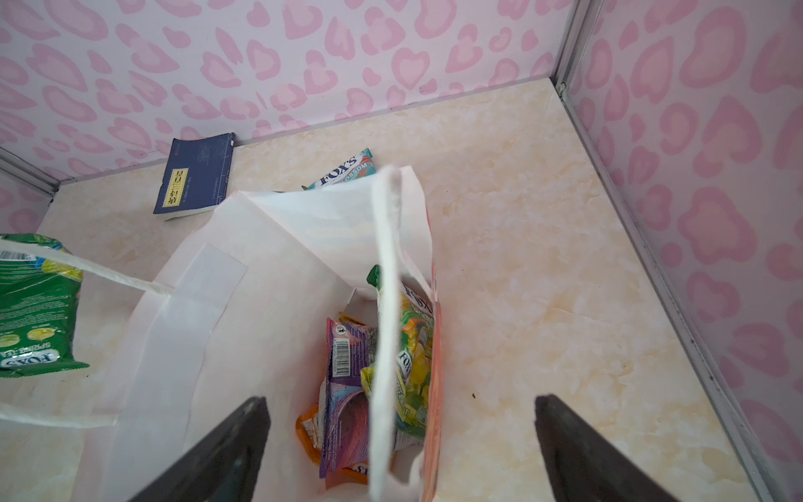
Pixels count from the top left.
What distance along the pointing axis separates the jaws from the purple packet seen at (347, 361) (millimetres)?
about 149 mm
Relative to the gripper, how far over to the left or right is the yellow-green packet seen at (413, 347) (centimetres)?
right: 1.6 cm
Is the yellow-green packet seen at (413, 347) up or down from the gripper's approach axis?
down
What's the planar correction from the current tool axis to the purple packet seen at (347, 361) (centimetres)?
left: 5.0 cm and down: 13.6 cm
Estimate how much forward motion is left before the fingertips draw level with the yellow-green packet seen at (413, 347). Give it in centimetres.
about 13.2 cm
